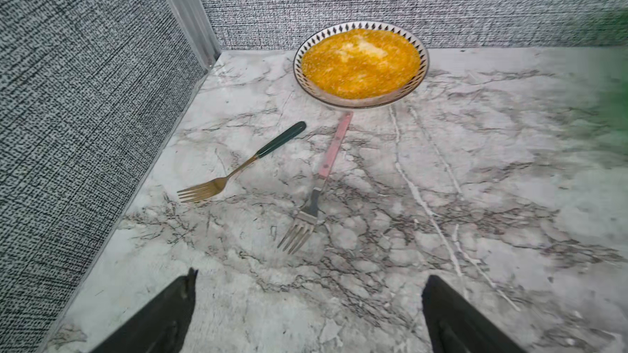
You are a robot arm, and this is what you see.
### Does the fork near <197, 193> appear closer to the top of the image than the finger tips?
yes

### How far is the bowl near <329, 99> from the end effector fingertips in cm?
28.2 centimeters

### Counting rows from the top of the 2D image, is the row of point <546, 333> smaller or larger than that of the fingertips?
larger

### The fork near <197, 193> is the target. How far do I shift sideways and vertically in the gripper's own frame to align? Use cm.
left by 13.7 centimeters, then down by 9.6 centimeters

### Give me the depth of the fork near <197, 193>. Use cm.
30.8 centimeters

